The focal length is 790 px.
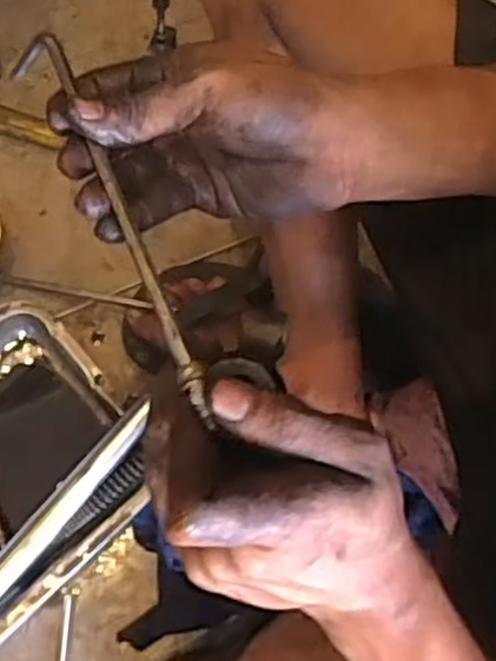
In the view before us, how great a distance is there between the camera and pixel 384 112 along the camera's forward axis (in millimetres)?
347

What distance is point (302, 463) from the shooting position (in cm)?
28.8

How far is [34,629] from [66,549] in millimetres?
81

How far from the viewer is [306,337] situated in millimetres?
637

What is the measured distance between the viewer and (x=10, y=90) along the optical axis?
0.818 meters

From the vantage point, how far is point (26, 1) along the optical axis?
86.4 centimetres

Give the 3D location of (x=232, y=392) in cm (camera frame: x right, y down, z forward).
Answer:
(-0.6, 2.0, 28.8)

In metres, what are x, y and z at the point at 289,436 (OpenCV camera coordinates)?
(0.013, 0.034, 0.285)

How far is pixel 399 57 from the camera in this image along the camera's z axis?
0.491 metres

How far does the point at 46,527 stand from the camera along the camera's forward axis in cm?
68.5

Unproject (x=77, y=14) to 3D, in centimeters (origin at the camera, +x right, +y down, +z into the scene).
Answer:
(-19.8, -36.8, 85.9)

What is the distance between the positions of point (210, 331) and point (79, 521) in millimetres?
194

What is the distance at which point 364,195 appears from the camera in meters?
0.363

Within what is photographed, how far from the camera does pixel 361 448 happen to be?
0.979 ft

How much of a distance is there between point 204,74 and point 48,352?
1.594ft

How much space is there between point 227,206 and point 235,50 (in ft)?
0.238
